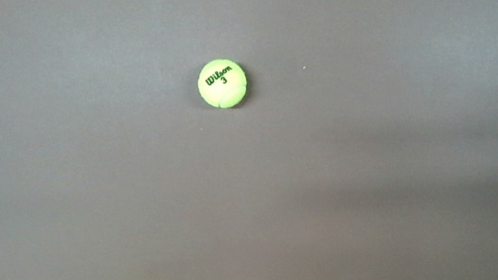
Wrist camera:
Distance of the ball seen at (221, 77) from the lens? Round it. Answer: 0.53 meters
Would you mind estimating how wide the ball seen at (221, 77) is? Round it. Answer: 0.07 meters
